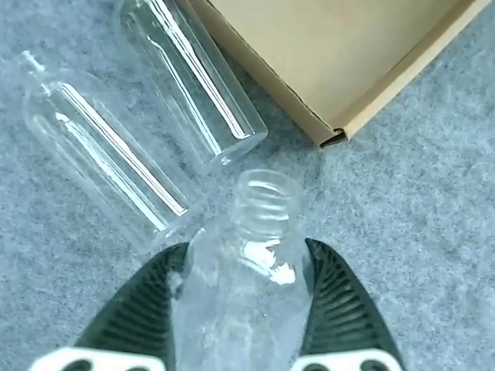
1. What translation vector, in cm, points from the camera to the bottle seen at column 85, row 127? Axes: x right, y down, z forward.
(-9.3, -3.2, 19.0)
